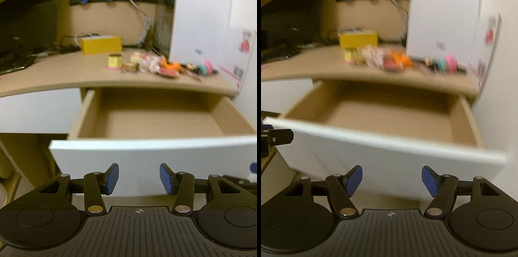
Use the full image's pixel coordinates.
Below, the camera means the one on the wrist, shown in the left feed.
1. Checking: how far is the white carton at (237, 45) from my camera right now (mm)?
321 mm
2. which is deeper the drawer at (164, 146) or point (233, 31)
point (233, 31)
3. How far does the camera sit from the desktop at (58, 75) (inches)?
15.9 in
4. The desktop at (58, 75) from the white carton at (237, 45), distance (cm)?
58.0 cm
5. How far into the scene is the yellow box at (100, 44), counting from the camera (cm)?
61.1 cm
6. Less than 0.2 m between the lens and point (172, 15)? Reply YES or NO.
NO
